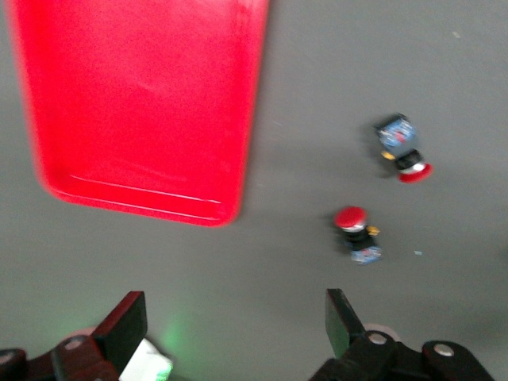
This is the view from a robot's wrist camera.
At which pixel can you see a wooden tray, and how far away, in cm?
The camera can't see the wooden tray from here.

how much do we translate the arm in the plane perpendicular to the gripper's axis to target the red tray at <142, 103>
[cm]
Left: 13.2cm and up: 15.5cm

